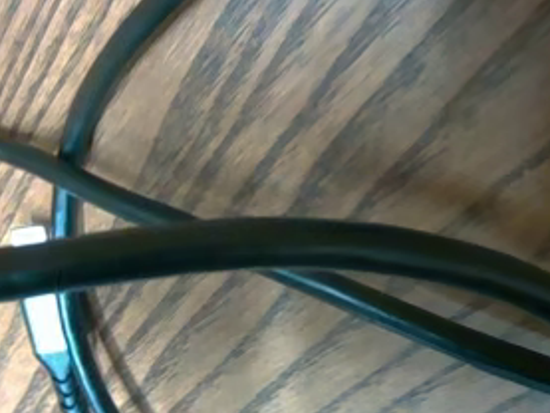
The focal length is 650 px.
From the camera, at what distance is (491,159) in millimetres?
87

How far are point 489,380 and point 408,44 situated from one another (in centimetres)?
5.2

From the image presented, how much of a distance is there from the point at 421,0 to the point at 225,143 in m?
0.04

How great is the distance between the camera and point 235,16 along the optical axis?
96mm

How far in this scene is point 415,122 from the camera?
0.09 metres

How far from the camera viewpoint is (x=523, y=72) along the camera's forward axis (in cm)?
8.1

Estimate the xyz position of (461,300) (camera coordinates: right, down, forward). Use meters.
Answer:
(0.028, 0.014, 0.096)

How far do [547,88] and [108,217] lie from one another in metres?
0.08

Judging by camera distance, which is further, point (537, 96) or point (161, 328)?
point (161, 328)

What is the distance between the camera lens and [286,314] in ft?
0.37

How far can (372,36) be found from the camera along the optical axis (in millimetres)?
88

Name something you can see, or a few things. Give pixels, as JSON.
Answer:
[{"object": "tangled cables", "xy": [213, 245]}]

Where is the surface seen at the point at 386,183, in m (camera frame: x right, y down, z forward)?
(0.016, -0.003, 0.095)

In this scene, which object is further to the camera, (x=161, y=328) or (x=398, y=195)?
(x=161, y=328)

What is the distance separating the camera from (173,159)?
112mm

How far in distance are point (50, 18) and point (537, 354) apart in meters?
0.10

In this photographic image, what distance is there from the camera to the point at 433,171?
9.1cm

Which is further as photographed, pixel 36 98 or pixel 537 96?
pixel 36 98
